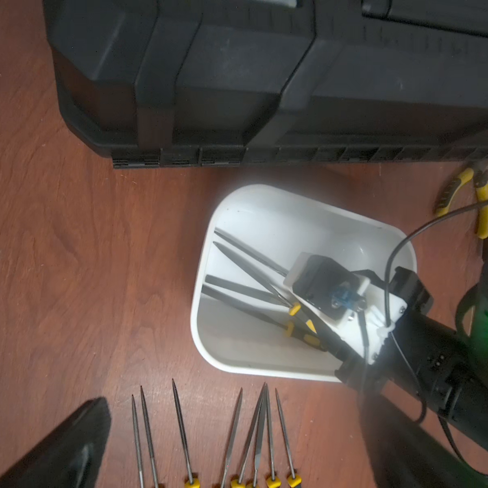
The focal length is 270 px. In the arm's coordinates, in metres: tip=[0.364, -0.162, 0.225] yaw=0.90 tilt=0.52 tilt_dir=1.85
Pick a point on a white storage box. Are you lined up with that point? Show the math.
White storage box: pixel (285, 224)
Going straight down, the gripper lands at: (175, 289)
Gap right in the picture ~ 0.128 m
Gap up in the picture ~ 0.066 m
Picture right, in the arm's axes = (cos(yaw), sin(yaw)) = (cos(0.90), sin(0.90)) = (0.622, 0.783)
Picture up, in the arm's axes = (-sin(yaw), cos(yaw)) = (-0.783, 0.622)
Move = gap right * picture right + gap up * picture up = 0.128 * (0.622, 0.783) + 0.066 * (-0.783, 0.622) = (0.028, 0.141) m
Goal = tip + move = (0.364, -0.162) + (0.028, 0.141) = (0.392, -0.021) m
Length of the move = sqrt(0.028**2 + 0.141**2) = 0.144 m
Lined up (within 0.02 m)? 0.144 >= 0.02, so no
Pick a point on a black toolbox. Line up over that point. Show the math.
Black toolbox: pixel (190, 82)
Going straight down, the gripper lands at: (175, 289)
Gap right in the picture ~ -0.008 m (measured parallel to the ground, though from here the point appears right of the landing spot)
Gap up in the picture ~ 0.120 m
Picture right, in the arm's axes = (cos(yaw), sin(yaw)) = (cos(0.90), sin(0.90)) = (0.622, 0.783)
Picture up, in the arm's axes = (-sin(yaw), cos(yaw)) = (-0.783, 0.622)
Move = gap right * picture right + gap up * picture up = -0.008 * (0.622, 0.783) + 0.120 * (-0.783, 0.622) = (-0.099, 0.068) m
Goal = tip + move = (0.364, -0.162) + (-0.099, 0.068) = (0.265, -0.094) m
Length of the move = sqrt((-0.099)**2 + 0.068**2) = 0.120 m
Lined up before the move (within 0.02 m)? 0.120 >= 0.02, so no
